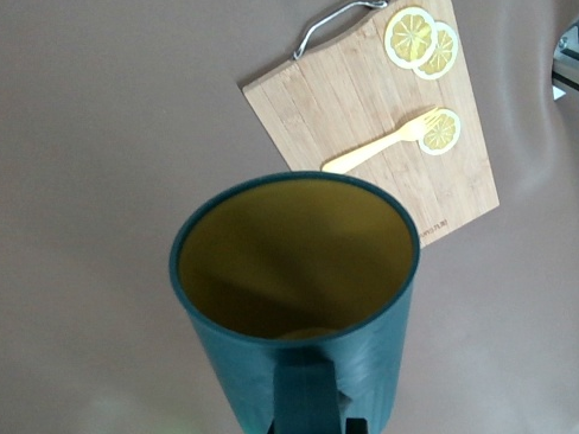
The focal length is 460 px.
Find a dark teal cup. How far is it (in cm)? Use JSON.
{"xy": [292, 267], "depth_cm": 20.8}
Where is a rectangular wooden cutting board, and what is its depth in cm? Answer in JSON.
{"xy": [326, 103], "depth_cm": 51.2}
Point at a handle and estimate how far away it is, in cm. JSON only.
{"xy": [298, 51], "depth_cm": 47.6}
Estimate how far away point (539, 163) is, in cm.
66.8
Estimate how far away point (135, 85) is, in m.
0.46
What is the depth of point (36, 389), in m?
0.68
